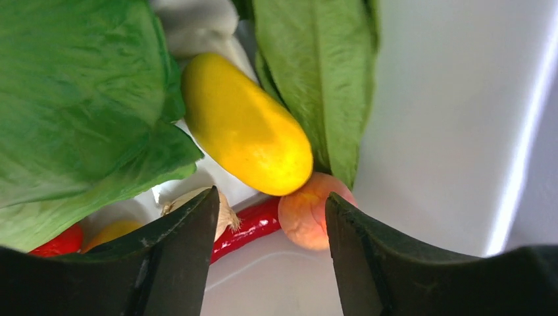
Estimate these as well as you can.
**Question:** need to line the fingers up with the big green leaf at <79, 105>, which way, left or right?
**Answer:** left

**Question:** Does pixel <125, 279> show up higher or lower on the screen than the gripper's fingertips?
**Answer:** lower

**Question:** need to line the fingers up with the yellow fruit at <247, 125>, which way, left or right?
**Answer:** left

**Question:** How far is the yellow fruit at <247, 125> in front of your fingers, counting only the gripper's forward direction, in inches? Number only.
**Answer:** 1.8

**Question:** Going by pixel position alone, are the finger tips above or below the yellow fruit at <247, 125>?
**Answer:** below

